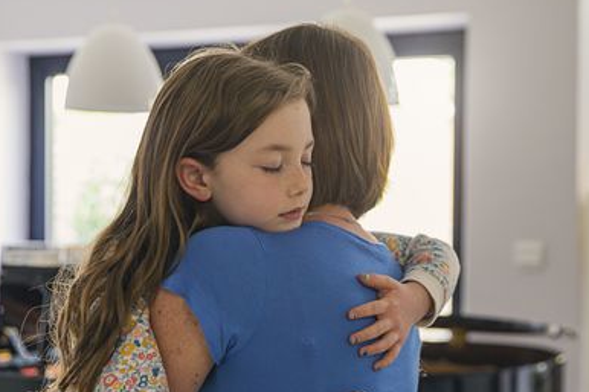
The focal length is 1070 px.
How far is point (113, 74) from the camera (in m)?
3.307
